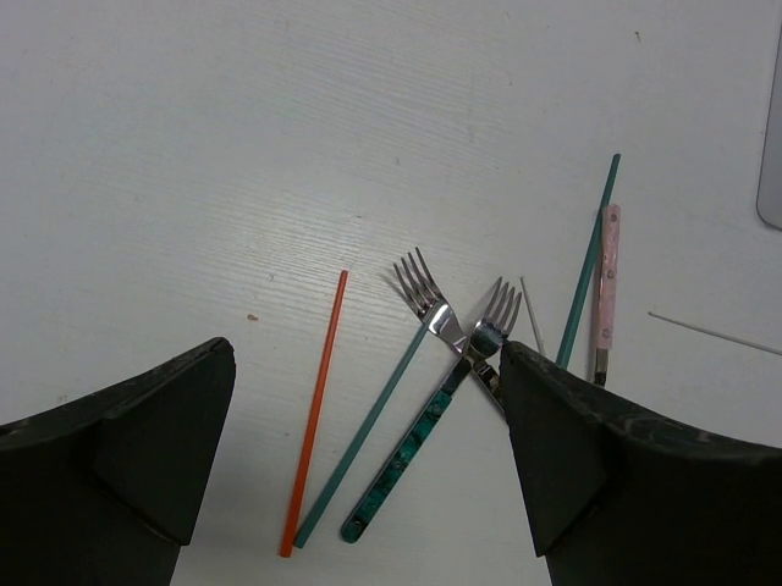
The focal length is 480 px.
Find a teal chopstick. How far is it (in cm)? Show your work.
Pixel: (351, 452)
Edge pixels: (296, 546), (425, 325)
Size in the image = √((425 - 296)² + (546 - 325)²) = 256 px
Actual size ≈ 16.7 cm
Depth = focal length · actual size / size in the image = 480 · 16.7 / 256 = 31.3 cm
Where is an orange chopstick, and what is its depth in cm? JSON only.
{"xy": [291, 521], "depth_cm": 30.4}
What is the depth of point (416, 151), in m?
0.355
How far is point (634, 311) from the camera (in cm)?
38.3
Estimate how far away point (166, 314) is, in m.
0.303
